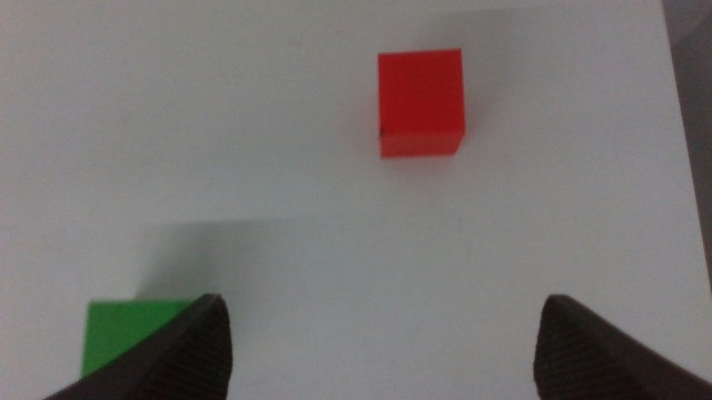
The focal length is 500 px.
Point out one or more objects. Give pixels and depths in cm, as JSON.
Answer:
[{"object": "red cube", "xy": [422, 102], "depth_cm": 28.9}, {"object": "green cube", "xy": [126, 335], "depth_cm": 27.0}]

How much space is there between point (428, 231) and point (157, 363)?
25.3 cm

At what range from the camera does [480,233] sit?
0.320m

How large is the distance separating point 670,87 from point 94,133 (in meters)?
0.391

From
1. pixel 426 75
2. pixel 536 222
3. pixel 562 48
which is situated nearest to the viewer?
pixel 426 75

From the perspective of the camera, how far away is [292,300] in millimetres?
320

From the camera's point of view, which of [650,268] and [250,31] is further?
[250,31]

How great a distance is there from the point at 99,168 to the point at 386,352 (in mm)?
229

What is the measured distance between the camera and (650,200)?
0.316m

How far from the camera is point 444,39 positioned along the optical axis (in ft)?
1.148

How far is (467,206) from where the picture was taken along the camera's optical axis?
1.063ft

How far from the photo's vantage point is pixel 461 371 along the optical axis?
0.304 metres

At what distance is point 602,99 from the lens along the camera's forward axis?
332 mm

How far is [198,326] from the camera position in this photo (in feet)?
0.322

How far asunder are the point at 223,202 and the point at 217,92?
7.9 centimetres

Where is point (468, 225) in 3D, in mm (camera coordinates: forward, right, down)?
(321, 77, 15)

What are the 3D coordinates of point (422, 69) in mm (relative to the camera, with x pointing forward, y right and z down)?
(292, 43, -77)

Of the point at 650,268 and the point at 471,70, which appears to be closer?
the point at 650,268
